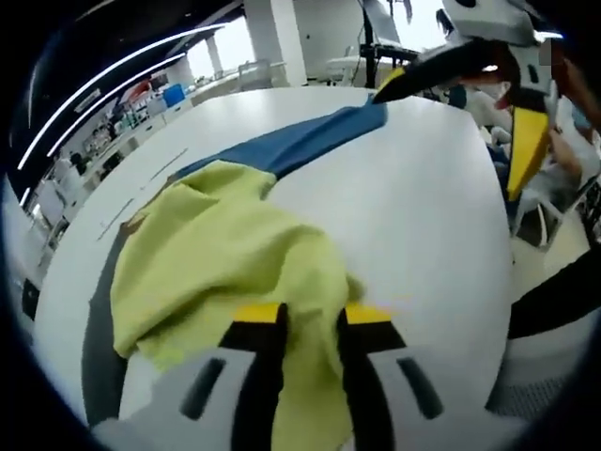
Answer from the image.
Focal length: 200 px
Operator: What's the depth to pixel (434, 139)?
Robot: 25.5 cm
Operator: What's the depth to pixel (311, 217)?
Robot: 18.1 cm
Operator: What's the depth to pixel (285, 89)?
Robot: 57.5 cm
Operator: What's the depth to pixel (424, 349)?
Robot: 9.3 cm
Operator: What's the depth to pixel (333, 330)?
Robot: 10.0 cm
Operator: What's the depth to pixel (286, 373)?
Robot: 9.3 cm
